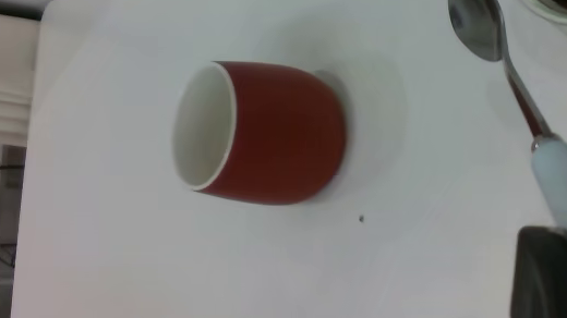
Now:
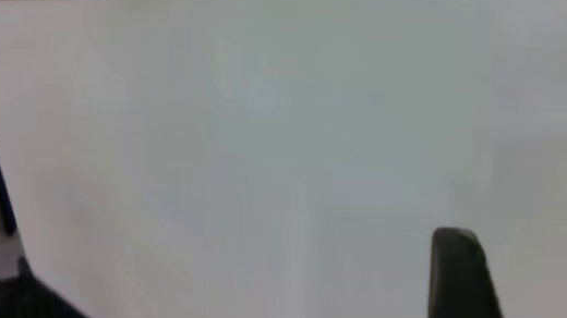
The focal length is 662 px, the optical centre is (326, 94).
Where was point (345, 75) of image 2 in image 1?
out of view
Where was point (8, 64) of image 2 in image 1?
[83, 233]
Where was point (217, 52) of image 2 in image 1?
[383, 280]
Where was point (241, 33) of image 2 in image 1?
[416, 271]
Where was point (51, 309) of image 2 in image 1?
out of view
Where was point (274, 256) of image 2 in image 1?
out of view
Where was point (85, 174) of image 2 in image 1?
out of view
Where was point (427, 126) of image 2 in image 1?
out of view
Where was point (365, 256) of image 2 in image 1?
out of view
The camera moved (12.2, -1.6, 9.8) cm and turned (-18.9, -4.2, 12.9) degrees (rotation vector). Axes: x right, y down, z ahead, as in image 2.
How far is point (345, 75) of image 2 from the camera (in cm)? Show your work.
Match in image 1: out of view, so can't triangulate
Depth ≈ 23.2 cm
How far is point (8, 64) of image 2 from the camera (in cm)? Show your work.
Match in image 1: (83, 233)
Lens distortion: small
Corrected for the turn = (83, 233) rotated by (18.9, 4.2, -12.9) degrees = (153, 56)
Shift in x = 153 - 8 = 145 px
Pixels from centre = 153 - 326 = -173 px
Depth = (focal length * move right - pixels from centre * move ahead) / shift = (662 * 12.2 - (-173) * 9.8) / 145 = (8076.4 - (-1695.4)) / 145 = 9771.8 / 145 = 67.4 cm
